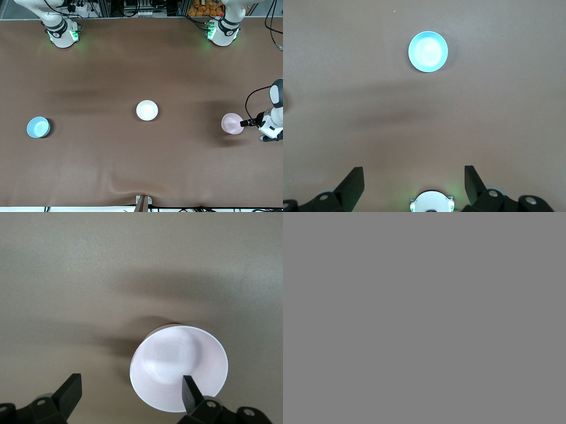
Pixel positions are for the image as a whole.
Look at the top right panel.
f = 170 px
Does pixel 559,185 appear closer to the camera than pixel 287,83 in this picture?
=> no
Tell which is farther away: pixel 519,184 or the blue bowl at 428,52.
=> pixel 519,184
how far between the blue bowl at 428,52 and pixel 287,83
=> 50.9 cm
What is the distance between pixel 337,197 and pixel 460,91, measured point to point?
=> 52.4 cm
